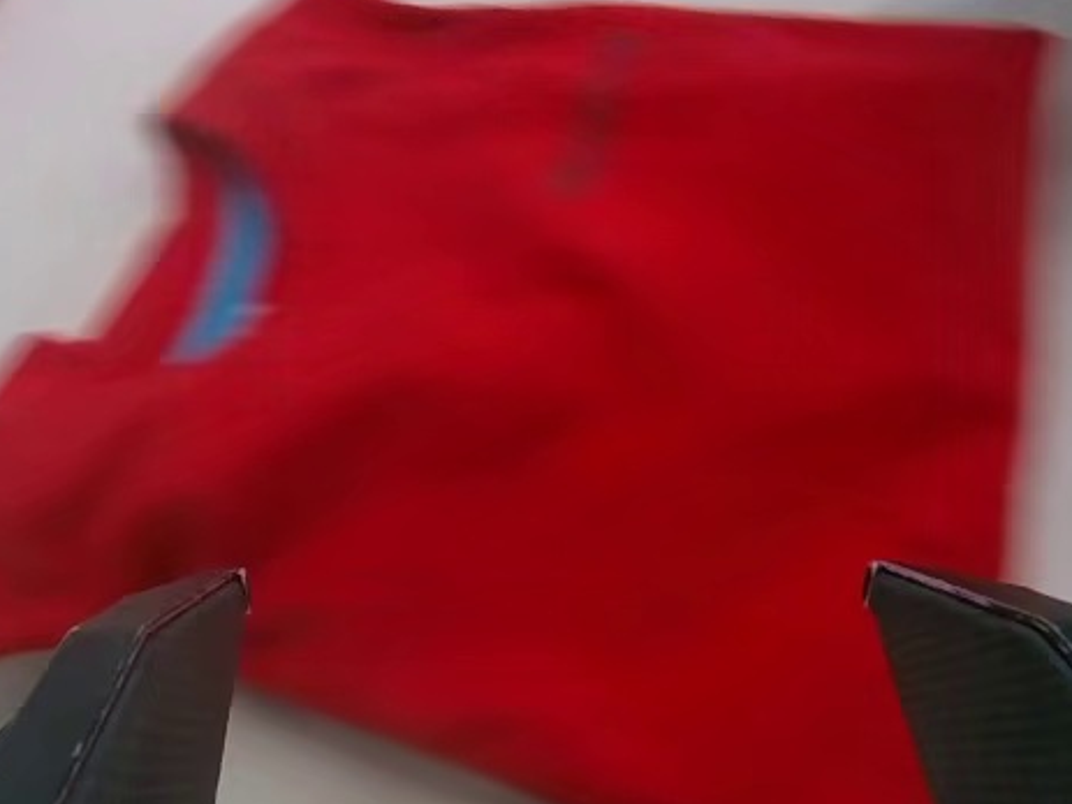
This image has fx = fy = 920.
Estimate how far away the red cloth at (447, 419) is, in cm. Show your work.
Actual span ≈ 20.6 cm
Edges: (24, 355), (1006, 504)
Span in pixels = √((1006 − 24)² + (504 − 355)²) = 993 px
Depth = focal length × actual span ÷ span in pixels = 920 × 20.6 ÷ 993 = 19.1 cm
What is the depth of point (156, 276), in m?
0.222
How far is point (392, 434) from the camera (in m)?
0.167
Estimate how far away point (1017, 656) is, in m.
0.073
